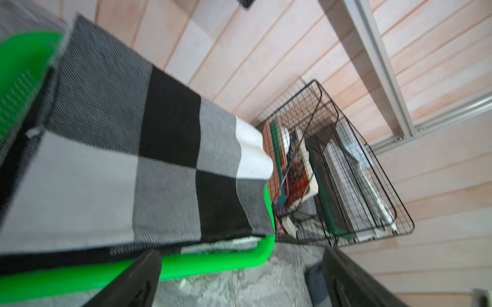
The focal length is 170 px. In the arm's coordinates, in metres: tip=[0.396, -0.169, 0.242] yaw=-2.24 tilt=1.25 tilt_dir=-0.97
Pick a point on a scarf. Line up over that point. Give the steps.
Scarf: pixel (119, 159)
Going straight down, the gripper lands at: (159, 275)
Gap right in the picture ≈ -0.073 m
Gap up in the picture ≈ 0.097 m
Picture right, in the arm's axes = (cos(yaw), sin(yaw)) = (cos(-2.24), sin(-2.24)) = (-0.620, -0.784)
Picture up, in the arm's axes = (-sin(yaw), cos(yaw)) = (0.784, -0.620)
Move = gap right × picture right + gap up × picture up = -0.073 × (-0.620, -0.784) + 0.097 × (0.784, -0.620) = (0.121, -0.003) m
Target = tip + move = (0.396, -0.169) + (0.121, -0.003) = (0.517, -0.172) m
Length of the move = √(0.121² + (-0.003)²) = 0.121 m
Lined up already (within 0.02 m)? 0.121 ≥ 0.02, so no
